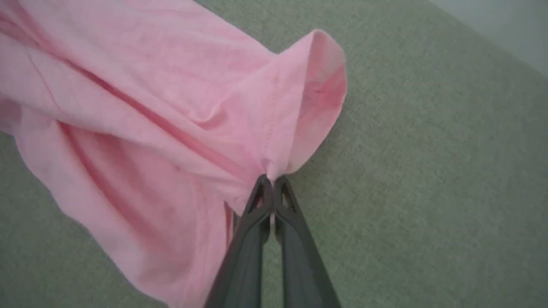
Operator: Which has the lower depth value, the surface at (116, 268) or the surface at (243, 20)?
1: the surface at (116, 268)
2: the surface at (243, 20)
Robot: 1
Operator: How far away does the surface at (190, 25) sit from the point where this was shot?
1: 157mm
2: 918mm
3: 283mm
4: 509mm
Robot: 1
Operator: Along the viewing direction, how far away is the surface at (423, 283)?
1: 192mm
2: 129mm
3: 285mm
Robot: 2
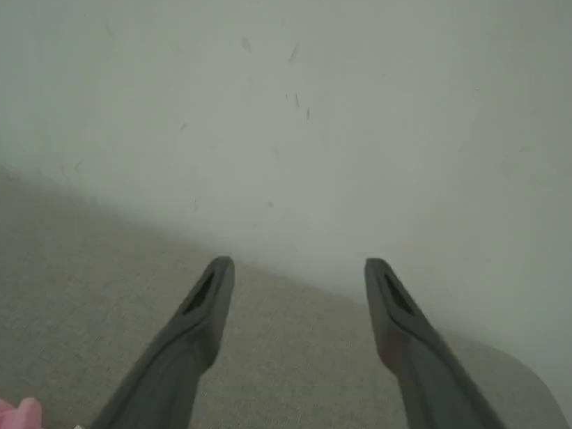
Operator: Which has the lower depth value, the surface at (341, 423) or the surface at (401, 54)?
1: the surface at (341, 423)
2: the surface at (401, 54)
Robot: 1
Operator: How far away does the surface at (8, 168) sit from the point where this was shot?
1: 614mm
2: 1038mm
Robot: 1
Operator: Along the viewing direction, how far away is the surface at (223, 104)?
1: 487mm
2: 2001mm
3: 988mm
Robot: 1
